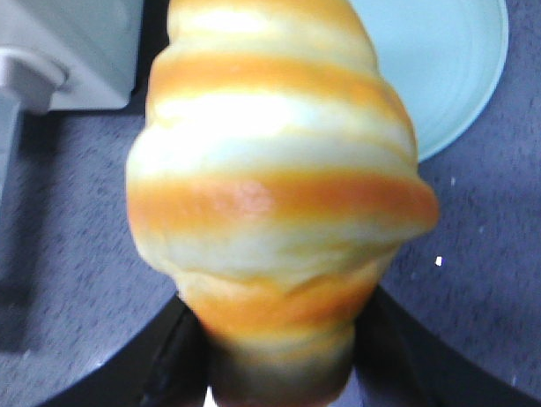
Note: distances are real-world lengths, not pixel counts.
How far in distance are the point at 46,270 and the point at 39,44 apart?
145 millimetres

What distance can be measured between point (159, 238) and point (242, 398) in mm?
39

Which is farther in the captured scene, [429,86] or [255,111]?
[429,86]

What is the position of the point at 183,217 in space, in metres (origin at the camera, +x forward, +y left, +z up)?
(0.075, 0.015, -0.002)

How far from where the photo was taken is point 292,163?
74 mm

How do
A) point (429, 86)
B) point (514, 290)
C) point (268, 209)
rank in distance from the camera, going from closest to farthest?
point (268, 209)
point (514, 290)
point (429, 86)

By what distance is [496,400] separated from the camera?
66 mm

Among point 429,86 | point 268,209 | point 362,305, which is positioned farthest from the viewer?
point 429,86

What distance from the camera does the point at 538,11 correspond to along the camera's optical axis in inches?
10.95

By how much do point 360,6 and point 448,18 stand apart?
5.7 centimetres

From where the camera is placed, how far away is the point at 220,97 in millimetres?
76

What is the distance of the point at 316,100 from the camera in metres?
0.076

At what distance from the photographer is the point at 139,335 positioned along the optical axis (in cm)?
8.1

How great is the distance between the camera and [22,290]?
27.8 centimetres

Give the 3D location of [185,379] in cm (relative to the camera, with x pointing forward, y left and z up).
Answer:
(7.2, 1.4, -2.8)

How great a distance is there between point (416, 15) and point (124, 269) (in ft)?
0.810

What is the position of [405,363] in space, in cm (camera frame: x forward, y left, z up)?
(7.5, -2.3, -2.7)

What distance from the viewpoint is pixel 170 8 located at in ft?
0.290

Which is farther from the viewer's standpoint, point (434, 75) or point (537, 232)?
point (434, 75)

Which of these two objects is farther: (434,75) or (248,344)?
(434,75)

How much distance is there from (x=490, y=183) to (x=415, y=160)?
186 mm

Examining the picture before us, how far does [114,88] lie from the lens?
0.806 ft

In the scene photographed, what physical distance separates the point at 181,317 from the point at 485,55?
9.57 inches
